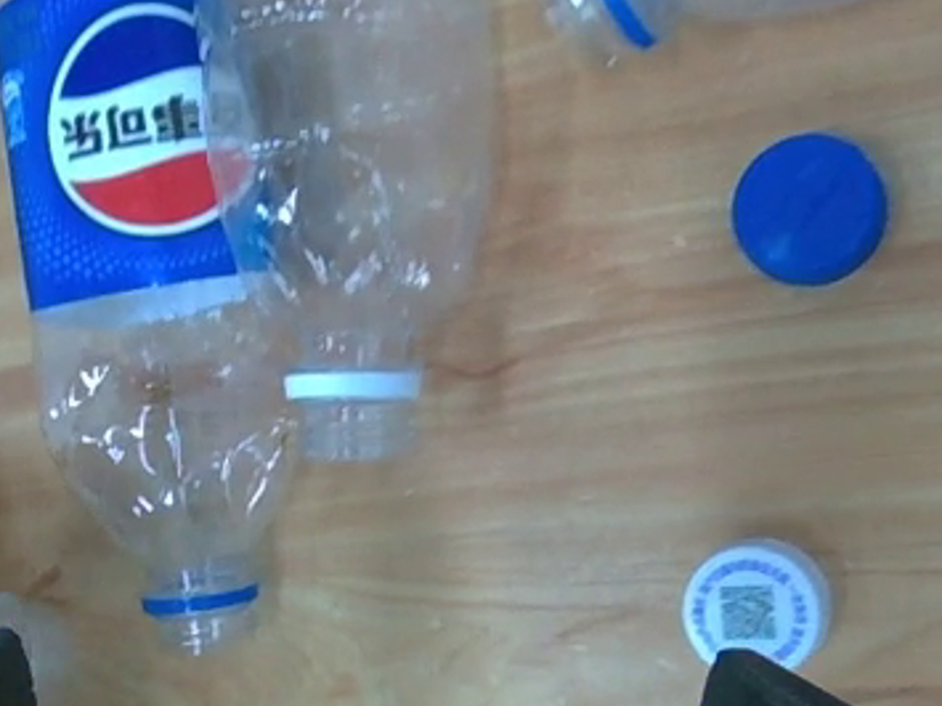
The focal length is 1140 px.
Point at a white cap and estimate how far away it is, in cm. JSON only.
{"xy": [757, 603], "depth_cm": 24.1}
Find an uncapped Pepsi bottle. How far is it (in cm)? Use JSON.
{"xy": [115, 131], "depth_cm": 26.7}
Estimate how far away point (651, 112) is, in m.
0.256
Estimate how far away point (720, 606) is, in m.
0.244
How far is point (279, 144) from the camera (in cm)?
23.7
